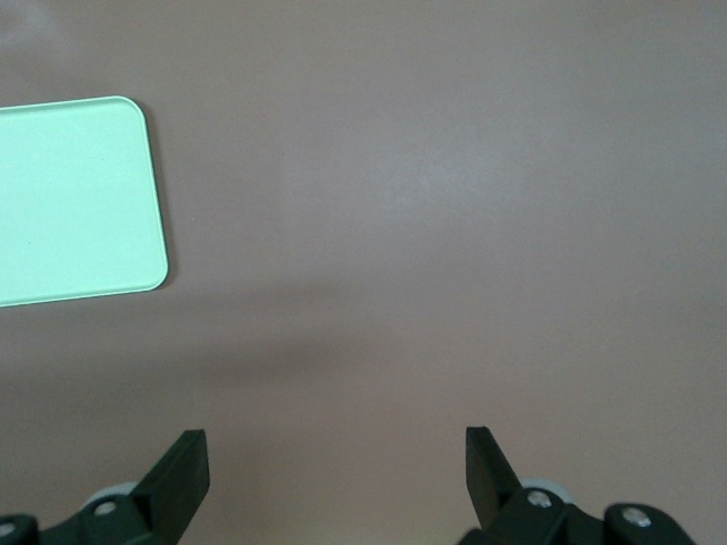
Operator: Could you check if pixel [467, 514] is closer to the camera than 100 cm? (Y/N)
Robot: Y
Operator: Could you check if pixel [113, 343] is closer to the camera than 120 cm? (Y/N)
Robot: Y
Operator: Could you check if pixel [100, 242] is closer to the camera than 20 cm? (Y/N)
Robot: N
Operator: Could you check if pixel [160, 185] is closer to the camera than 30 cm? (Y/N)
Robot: N
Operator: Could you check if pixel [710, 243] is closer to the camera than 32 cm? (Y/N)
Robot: N
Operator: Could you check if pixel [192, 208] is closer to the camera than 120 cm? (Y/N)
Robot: Y
